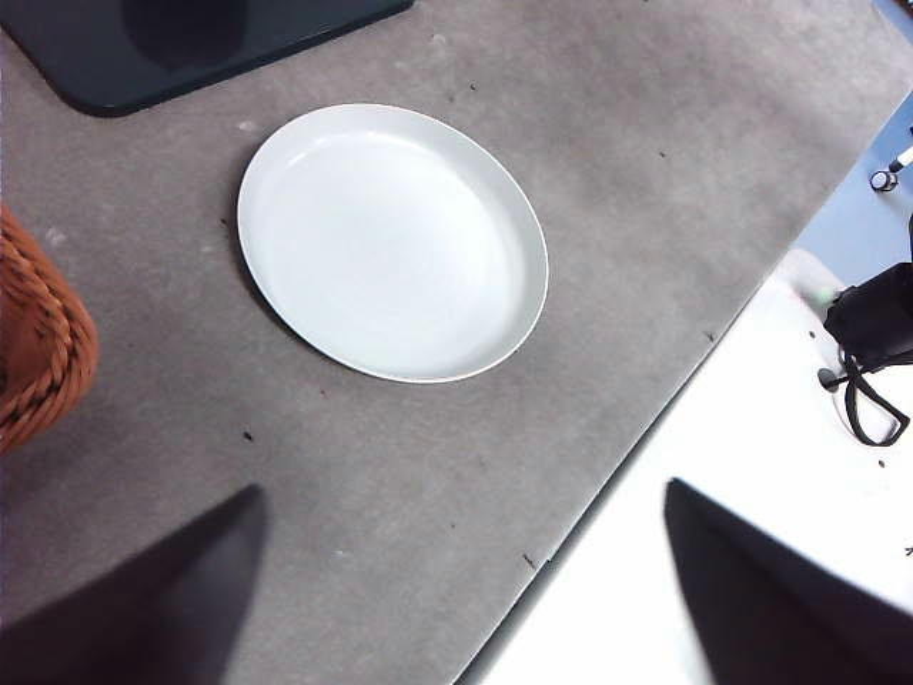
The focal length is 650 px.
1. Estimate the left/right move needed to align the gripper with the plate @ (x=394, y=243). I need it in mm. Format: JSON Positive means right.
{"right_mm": -45}
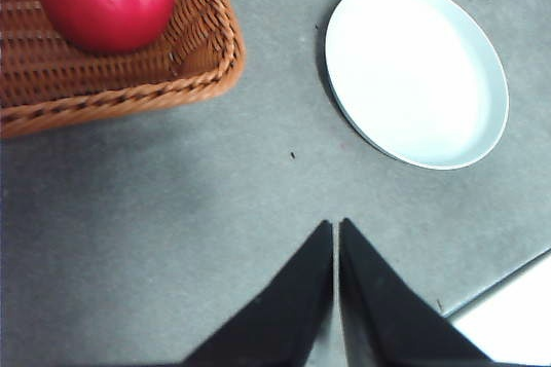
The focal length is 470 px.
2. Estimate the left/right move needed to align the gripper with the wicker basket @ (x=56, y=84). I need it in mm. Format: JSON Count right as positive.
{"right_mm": -182}
